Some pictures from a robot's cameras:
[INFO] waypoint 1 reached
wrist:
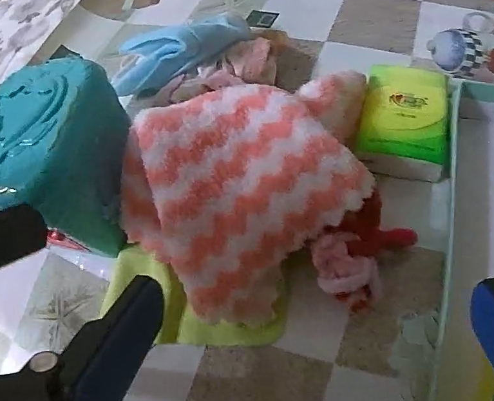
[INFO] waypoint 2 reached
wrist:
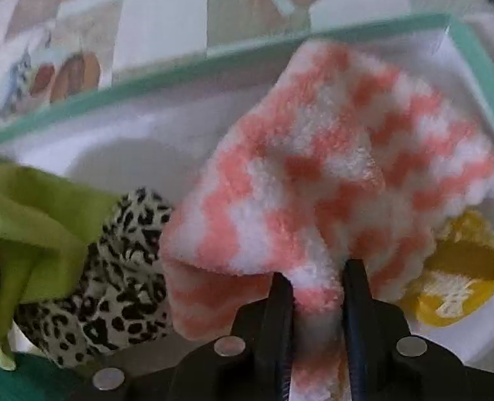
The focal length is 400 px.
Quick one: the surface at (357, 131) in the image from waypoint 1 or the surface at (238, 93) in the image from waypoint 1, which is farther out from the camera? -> The surface at (357, 131) in the image from waypoint 1
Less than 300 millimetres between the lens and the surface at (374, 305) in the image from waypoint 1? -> Yes
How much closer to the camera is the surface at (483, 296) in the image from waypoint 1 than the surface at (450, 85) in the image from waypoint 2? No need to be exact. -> 83 millimetres
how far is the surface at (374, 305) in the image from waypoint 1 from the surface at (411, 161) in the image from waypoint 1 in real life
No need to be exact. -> 74 millimetres
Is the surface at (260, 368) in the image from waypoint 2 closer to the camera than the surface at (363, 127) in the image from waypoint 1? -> Yes
